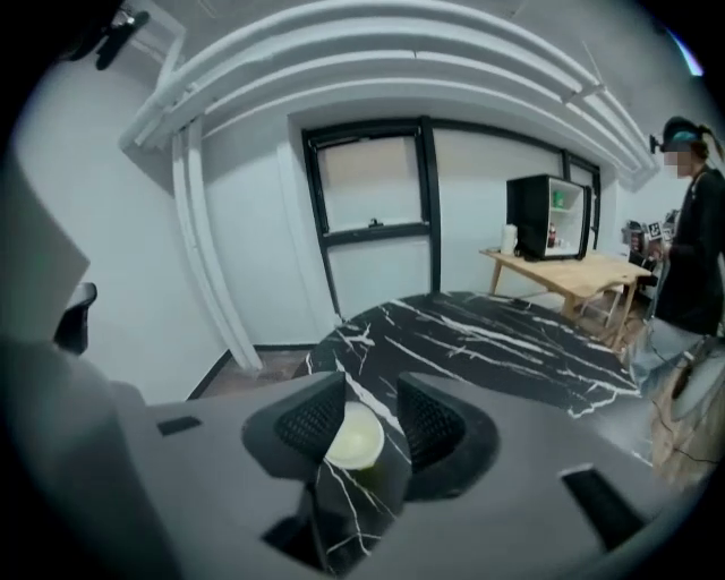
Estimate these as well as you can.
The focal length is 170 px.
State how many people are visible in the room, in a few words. One person
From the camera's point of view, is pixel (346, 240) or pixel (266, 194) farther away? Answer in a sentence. Looking at pixel (266, 194) and pixel (346, 240), the one further back is pixel (346, 240).
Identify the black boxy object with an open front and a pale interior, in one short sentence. It looks like a small fridge or display cabinet with a few items inside.
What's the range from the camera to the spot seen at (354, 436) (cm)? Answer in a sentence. In this image, the depth of the spot seen at (354, 436) is roughly 16.2 cm.
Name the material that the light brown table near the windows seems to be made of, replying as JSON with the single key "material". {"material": "wood"}
